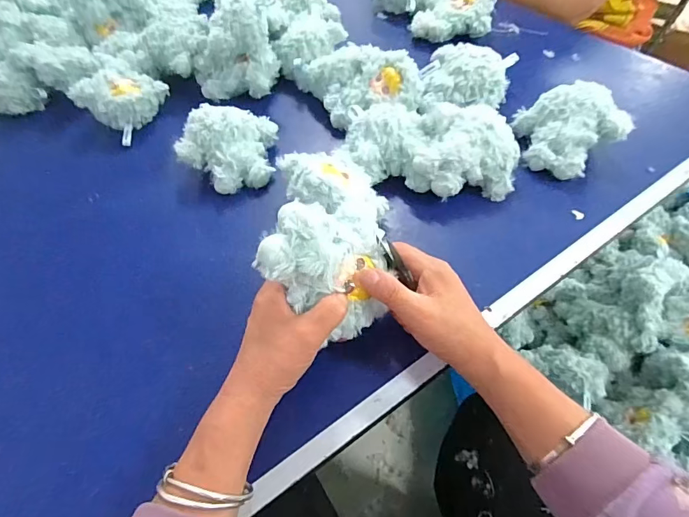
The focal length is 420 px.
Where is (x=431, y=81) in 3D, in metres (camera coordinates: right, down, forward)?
(0.122, -0.251, 0.613)

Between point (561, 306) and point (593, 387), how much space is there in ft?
0.667

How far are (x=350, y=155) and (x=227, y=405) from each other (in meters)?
0.328

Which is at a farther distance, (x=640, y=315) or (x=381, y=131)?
(x=640, y=315)

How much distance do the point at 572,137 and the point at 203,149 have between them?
44.9 cm

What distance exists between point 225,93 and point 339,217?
39.3 centimetres

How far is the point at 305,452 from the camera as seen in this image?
0.354 meters

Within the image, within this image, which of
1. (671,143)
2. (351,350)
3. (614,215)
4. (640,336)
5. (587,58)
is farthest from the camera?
(640,336)

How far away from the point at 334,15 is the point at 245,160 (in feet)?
1.355

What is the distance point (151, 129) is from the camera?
2.036ft

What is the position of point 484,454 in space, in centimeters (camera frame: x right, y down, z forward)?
(14.7, 20.8, 46.8)

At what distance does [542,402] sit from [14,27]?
36.33 inches

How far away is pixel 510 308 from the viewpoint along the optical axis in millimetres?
439

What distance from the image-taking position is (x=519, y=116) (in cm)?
58.3

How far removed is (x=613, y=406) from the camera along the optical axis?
30.70 inches

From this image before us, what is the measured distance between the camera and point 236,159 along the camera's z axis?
52.2 cm

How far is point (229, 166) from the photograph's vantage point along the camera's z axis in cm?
51.8

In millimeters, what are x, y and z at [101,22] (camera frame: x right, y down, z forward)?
(-418, -404, 688)

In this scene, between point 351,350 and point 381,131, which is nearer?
point 351,350

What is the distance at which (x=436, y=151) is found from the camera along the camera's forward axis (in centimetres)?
49.3

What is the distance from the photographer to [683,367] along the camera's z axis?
716mm

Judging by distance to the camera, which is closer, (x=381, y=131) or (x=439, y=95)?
(x=381, y=131)

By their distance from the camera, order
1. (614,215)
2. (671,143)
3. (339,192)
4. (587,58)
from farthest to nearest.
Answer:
(587,58)
(671,143)
(614,215)
(339,192)
